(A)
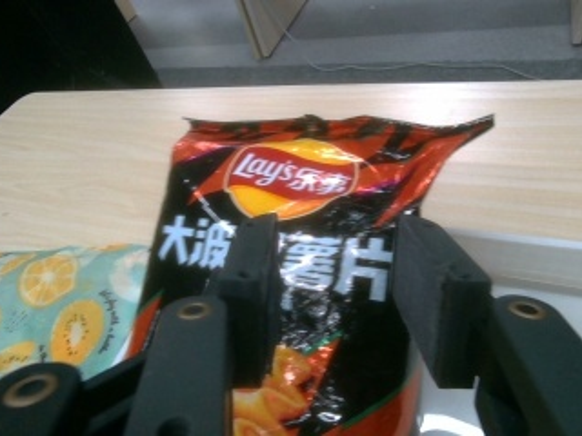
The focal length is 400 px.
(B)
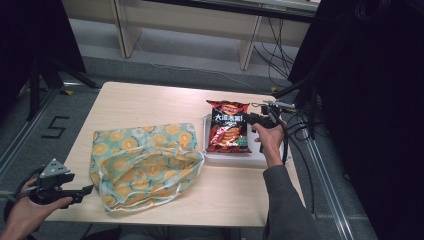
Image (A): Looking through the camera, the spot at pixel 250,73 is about 63 in away.
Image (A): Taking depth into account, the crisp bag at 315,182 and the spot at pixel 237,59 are 66 in apart.
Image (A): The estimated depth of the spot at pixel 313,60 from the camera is 60 in.
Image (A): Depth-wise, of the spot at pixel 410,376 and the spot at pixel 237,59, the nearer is the spot at pixel 410,376.
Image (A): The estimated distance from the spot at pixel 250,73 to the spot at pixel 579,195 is 59 in.
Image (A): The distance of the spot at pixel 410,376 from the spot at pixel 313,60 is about 61 in.
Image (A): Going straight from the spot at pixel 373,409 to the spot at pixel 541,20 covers 65 in.
